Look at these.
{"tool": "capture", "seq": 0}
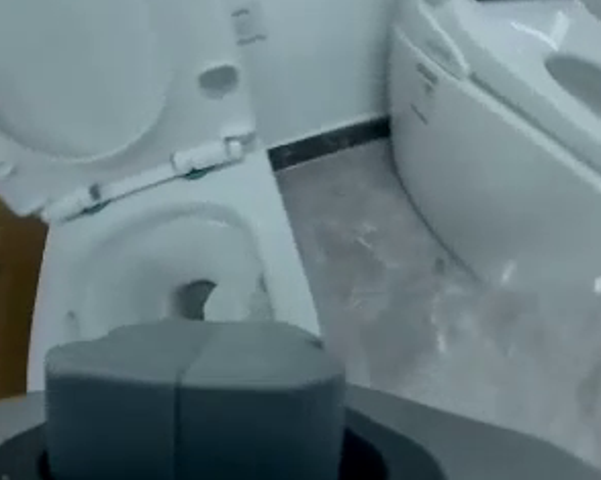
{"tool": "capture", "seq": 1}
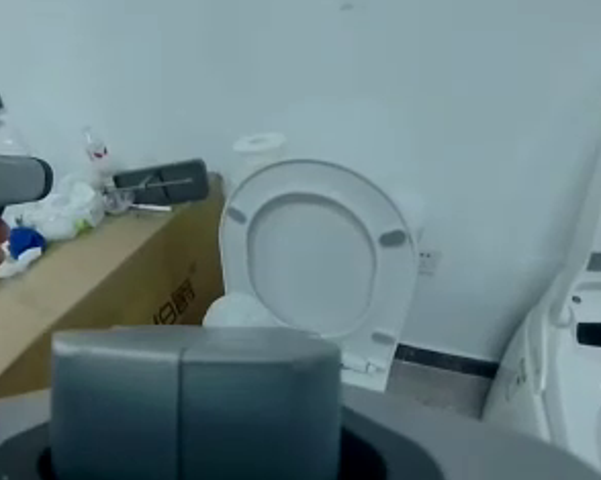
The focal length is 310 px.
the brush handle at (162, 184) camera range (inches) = 29.6
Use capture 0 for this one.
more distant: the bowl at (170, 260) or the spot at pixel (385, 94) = spot at pixel (385, 94)
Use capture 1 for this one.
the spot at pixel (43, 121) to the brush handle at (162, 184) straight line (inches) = 33.2
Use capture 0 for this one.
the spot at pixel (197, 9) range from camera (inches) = 9.1
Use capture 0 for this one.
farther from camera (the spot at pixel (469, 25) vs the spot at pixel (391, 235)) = spot at pixel (391, 235)
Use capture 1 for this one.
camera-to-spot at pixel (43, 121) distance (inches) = 38.4
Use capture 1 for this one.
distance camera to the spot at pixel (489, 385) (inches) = 38.2
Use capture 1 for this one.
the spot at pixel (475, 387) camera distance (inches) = 38.2
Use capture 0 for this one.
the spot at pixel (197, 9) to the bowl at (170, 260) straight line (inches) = 14.1
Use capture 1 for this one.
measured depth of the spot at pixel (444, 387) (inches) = 38.7
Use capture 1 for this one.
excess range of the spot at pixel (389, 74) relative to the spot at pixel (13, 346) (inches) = 9.5
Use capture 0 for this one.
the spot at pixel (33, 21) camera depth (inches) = 7.3
